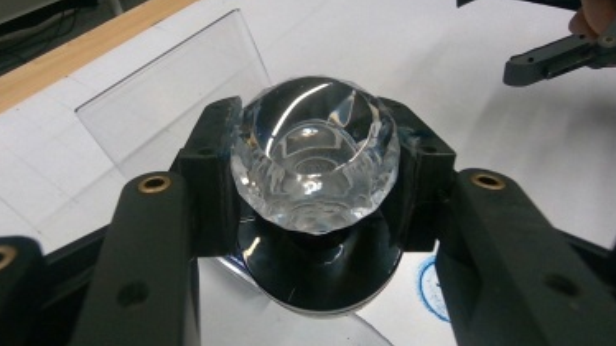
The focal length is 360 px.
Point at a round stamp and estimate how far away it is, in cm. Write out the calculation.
Position in the image: (434, 308)
Opposite edges: (423, 263), (435, 314)
Size in pixels = √((435 - 423)² + (314 - 263)²) = 52 px
Real size ≈ 3.0 cm
Distance = focal length · real size / size in pixels = 360 · 3.0 / 52 = 20.8 cm
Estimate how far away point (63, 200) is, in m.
0.266
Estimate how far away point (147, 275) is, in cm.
5.5
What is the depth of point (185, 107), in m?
0.251
